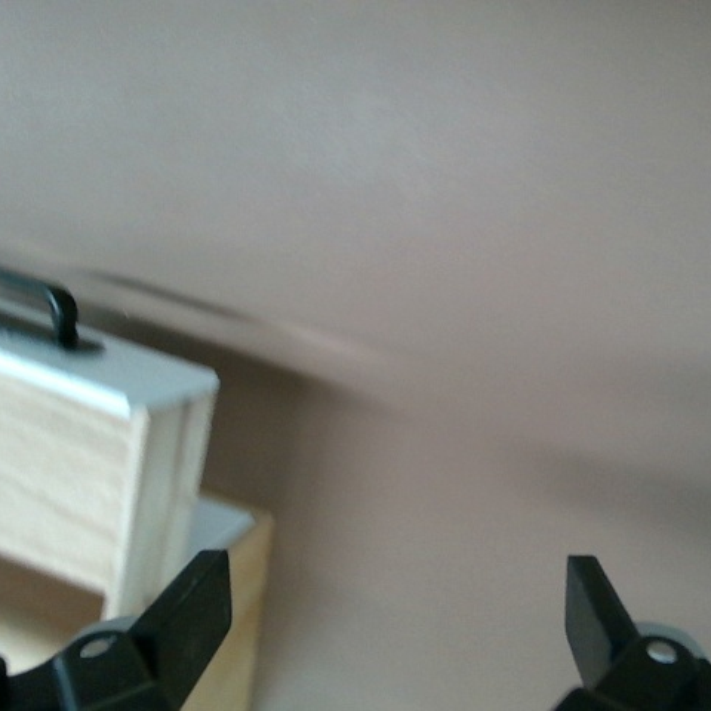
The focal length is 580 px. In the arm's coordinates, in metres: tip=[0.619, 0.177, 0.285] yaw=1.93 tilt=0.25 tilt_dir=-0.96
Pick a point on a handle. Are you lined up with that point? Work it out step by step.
Handle: pixel (62, 307)
Where the gripper would land: (512, 373)
Error right in the image ~ -0.274 m
Error up in the image ~ 0.057 m
Image right, in the arm's axes = (cos(yaw), sin(yaw)) = (cos(1.93), sin(1.93)) = (-0.352, 0.936)
Image up, in the arm's axes = (-sin(yaw), cos(yaw)) = (-0.936, -0.352)
Move = error right * image right + error up * image up = -0.274 * (-0.352, 0.936) + 0.057 * (-0.936, -0.352) = (0.043, -0.277) m
New position = tip + move = (0.619, 0.177) + (0.043, -0.277) = (0.662, -0.100) m
Distance to move = sqrt(0.043**2 + (-0.277)**2) = 0.280 m
Lined up (within 0.02 m)? 0.280 >= 0.02, so no
